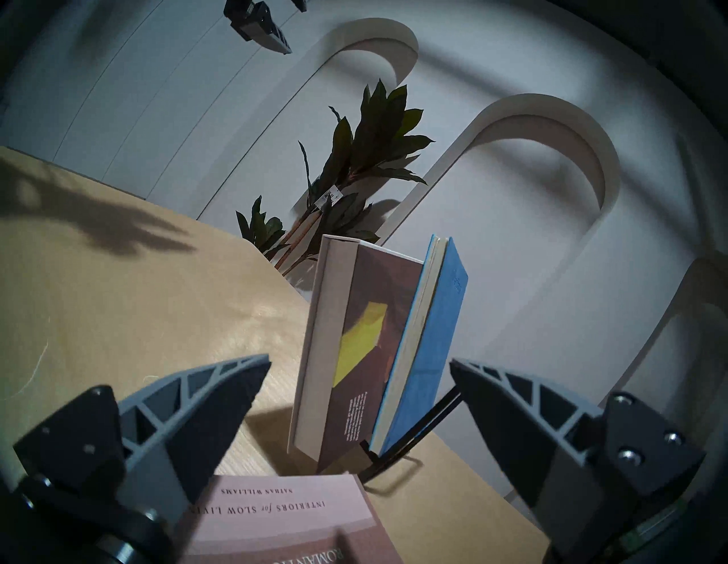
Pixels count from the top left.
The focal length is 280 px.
Operator: In this picture, how far from the camera is the thin blue book at x=428, y=362 in cm? Digits only.
Robot: 28.6
Operator: Tell me the distance between the camera and point x=434, y=372. Give it in cm. Digits only.
Robot: 31.4
Operator: Depth check: is point x=460, y=332 in front of point x=209, y=78 from the camera's point of view? Yes or no?
Robot: yes
Operator: Need depth of point x=610, y=199 from the camera. Give it in cm. Digits only.
Robot: 115.3
Operator: How far is point x=431, y=354 from me, looking through this camera in cm? Digits only.
Robot: 28.7
Operator: Is point x=287, y=137 set back farther from the camera than point x=382, y=343? Yes or no?
Robot: yes
